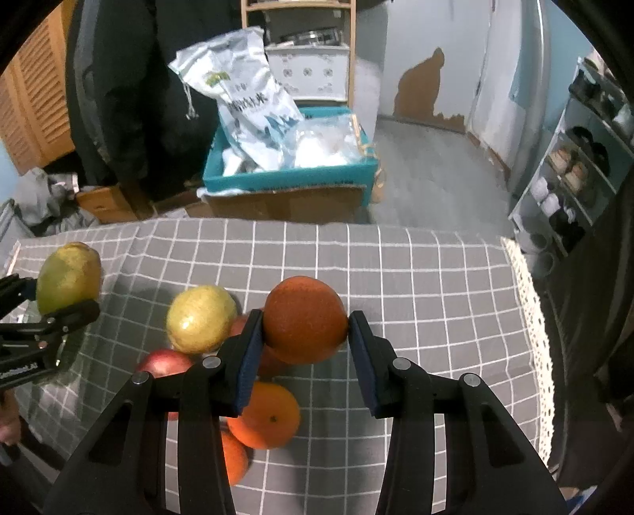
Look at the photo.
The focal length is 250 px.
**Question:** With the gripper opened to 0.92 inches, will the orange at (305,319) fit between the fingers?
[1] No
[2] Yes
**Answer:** [1]

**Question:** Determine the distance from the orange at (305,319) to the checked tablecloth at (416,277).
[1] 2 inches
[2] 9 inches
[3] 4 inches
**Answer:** [2]

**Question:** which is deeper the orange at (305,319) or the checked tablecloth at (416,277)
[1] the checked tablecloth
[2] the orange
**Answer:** [1]

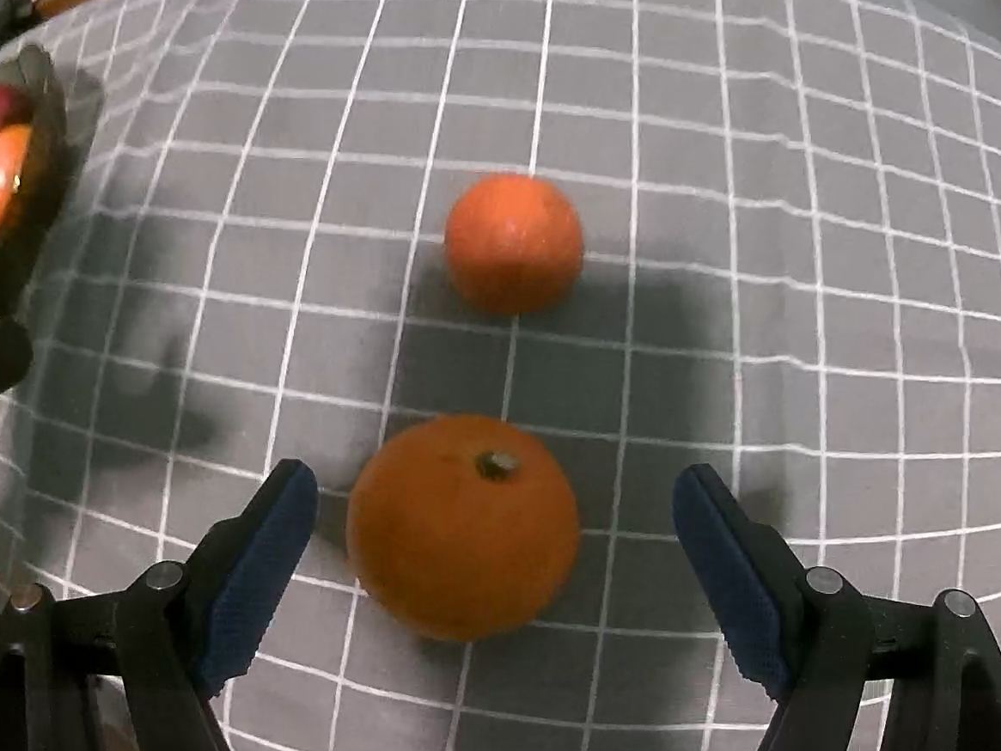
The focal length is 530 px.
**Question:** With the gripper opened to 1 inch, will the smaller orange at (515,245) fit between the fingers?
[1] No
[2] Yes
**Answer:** [1]

